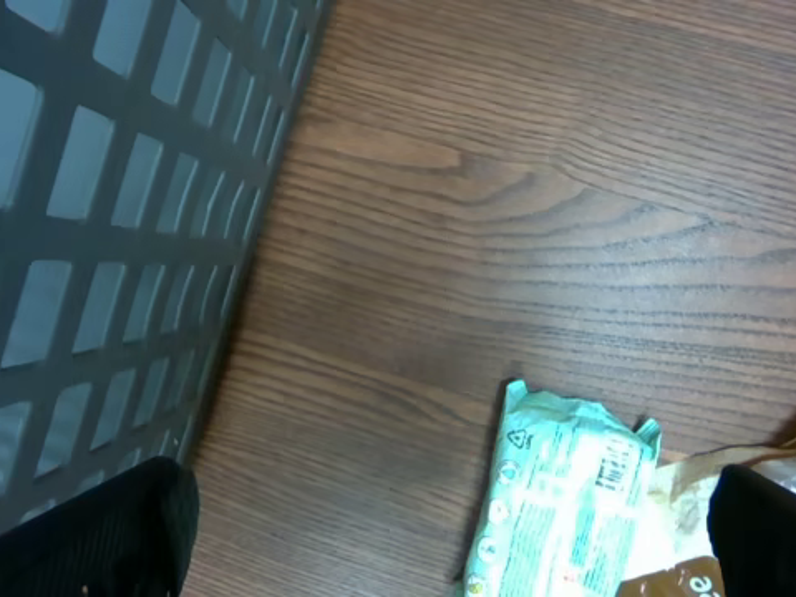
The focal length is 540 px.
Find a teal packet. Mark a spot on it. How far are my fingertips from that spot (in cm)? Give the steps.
Where the fingertips would meet: at (439, 490), depth ≈ 9.5 cm
Teal packet: at (572, 465), depth ≈ 25.7 cm
Ahead = object depth - fingertip depth = 25.7 - 9.5 = 16.2 cm
Right of the fingertips ≈ 6.2 cm
Down from the fingertips ≈ 4.5 cm
Distance = sqrt(ahead^2 + right^2 + down^2) = sqrt(16.2^2 + 6.2^2 + 4.5^2) = 17.9 cm
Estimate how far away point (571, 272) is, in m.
0.278
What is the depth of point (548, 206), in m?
0.279
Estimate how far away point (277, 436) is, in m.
0.291
